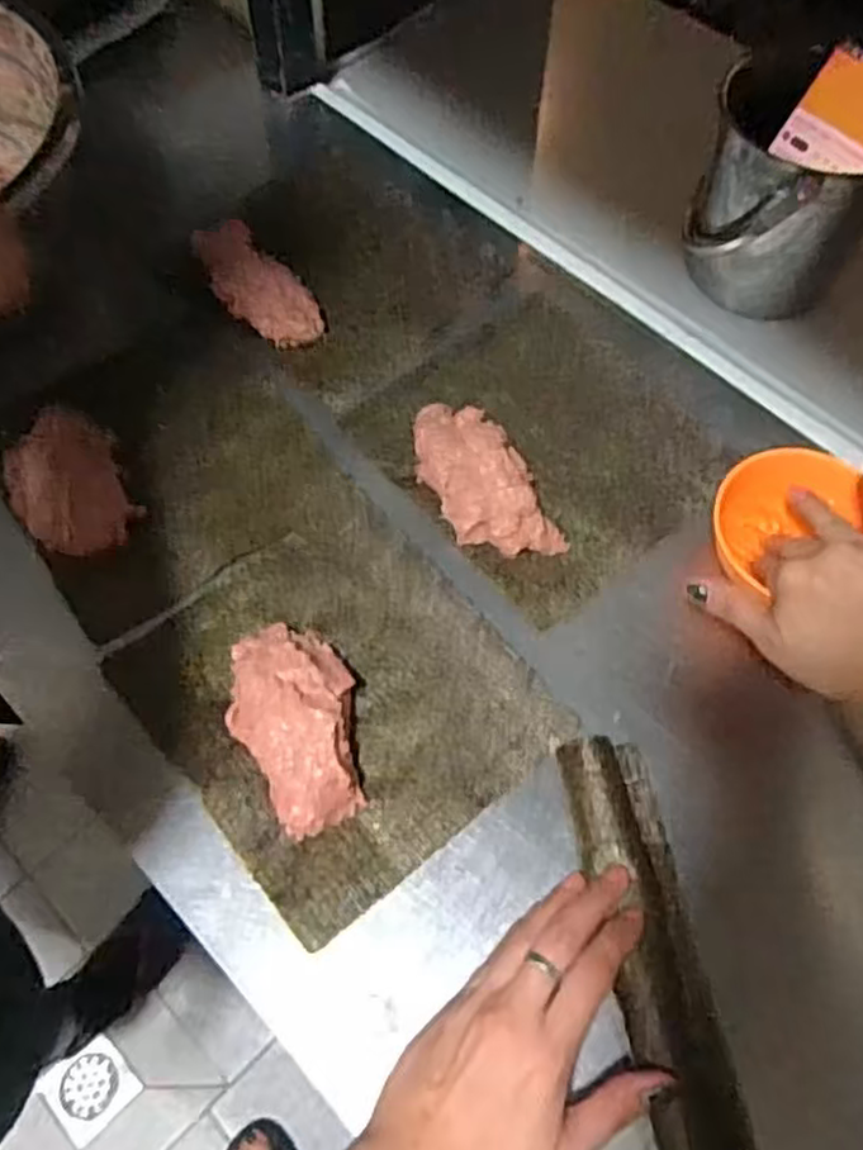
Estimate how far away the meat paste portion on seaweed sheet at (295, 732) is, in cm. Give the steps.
Edge pixels: (253, 632), (353, 816)
Real size ≈ 11.3 cm
Size in pixels = √((353 - 253)² + (816 - 632)²) = 209 px
Focal length ≈ 880 px
Depth = focal length · real size / size in pixels = 880 · 11.3 / 209 = 47.6 cm
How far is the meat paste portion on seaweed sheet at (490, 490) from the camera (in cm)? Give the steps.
Edge pixels: (428, 405), (525, 552)
Real size ≈ 11.0 cm
Size in pixels = √((525 - 428)² + (552 - 405)²) = 176 px
Depth = focal length · real size / size in pixels = 880 · 11.0 / 176 = 55.0 cm
